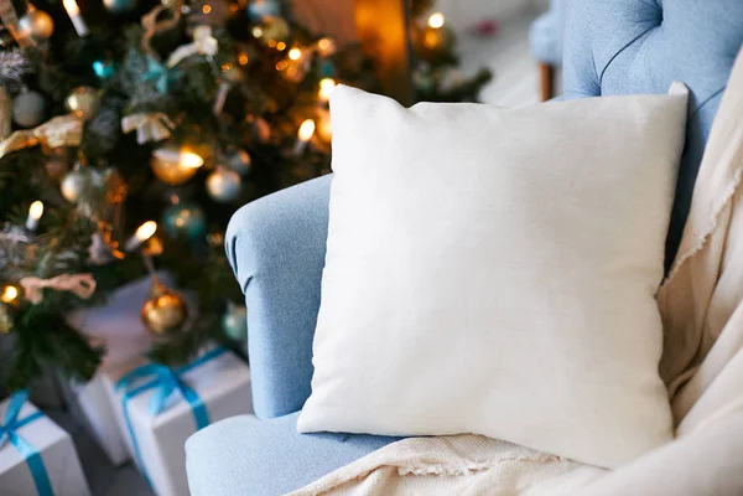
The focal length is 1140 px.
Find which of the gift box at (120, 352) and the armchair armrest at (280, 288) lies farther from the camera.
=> the gift box
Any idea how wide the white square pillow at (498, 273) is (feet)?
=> about 1.8 ft
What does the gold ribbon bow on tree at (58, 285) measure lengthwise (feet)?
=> about 0.4 ft
